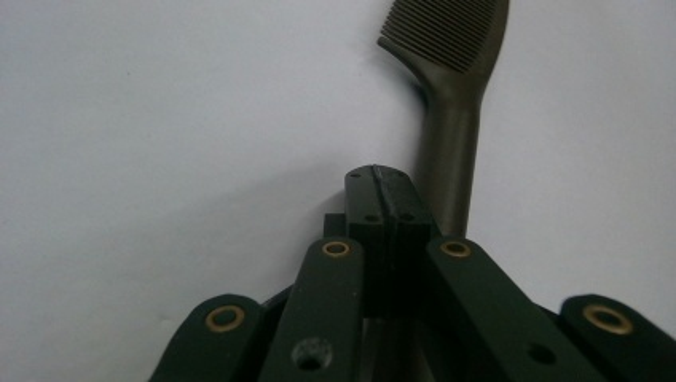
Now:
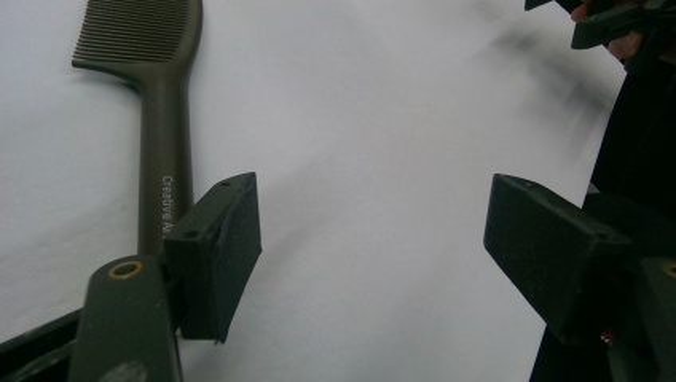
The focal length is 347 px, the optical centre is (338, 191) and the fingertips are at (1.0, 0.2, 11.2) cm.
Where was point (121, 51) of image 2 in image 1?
[425, 43]
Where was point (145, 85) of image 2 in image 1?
[436, 94]
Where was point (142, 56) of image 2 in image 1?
[442, 57]
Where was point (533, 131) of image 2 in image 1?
out of view
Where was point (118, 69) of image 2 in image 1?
[416, 63]
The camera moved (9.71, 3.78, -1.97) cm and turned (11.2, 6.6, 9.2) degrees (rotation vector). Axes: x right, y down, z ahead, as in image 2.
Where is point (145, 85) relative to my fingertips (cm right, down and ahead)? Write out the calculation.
Same point in image 1: (436, 94)
Lens distortion: small
With the camera's turn undone = (436, 94) rotated by (-11.2, -6.6, -9.2) degrees = (381, 155)
Parallax in x = 381 - 145 = 236 px
Pixels from centre = 381 - 338 = 43 px
Depth = (focal length * move right - pixels from centre * move ahead) / parallax = (347 * 9.71 - 43 * (-1.97)) / 236 = (3369.37 - (-84.71)) / 236 = 3454.08 / 236 = 14.6 cm
Right of the camera = (x - centre x) * depth / focal length = (145 - 338) * 14.6 / 347 = -8.1 cm
Down from the camera = (y - centre y) * depth / focal length = (85 - 191) * 14.6 / 347 = -4.5 cm
Offset = (right, down, depth) - fingertips = (-8.1, -4.5, 14.6) - (1.0, 0.2, 11.2) = (-9.1, -4.7, 3.4) cm
Would the fingertips close on that exact spot? no
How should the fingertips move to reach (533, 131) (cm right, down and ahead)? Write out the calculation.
Same point in image 1: out of view, so can't triangulate
Depth by eye ≈ 29.3 cm
Right of the camera = (x - centre x) * depth / focal length = (533 - 338) * 29.3 / 347 = 16.5 cm
Down from the camera = (y - centre y) * depth / focal length = (131 - 191) * 29.3 / 347 = -5.1 cm
Offset = (right, down, depth) - fingertips = (16.5, -5.1, 29.3) - (1.0, 0.2, 11.2) = (15.5, -5.3, 18.1) cm
Would the fingertips close on that exact spot? no
